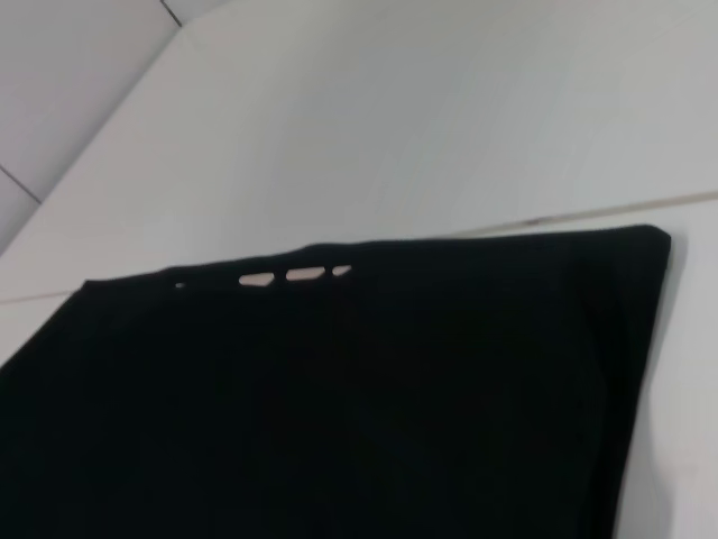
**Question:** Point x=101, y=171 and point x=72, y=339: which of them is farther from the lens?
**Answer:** point x=101, y=171

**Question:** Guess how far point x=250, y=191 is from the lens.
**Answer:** 0.611 meters

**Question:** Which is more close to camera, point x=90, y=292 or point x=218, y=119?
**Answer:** point x=90, y=292

